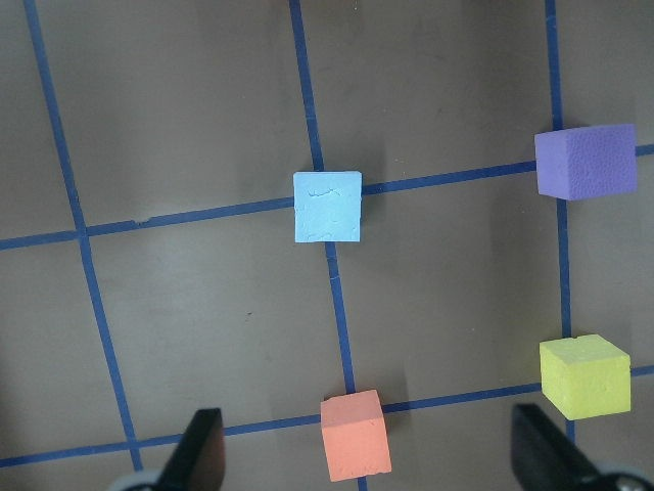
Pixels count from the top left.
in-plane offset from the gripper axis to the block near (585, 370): 23.0 centimetres to the right and 9.2 centimetres down.
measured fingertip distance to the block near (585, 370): 37.5 centimetres.
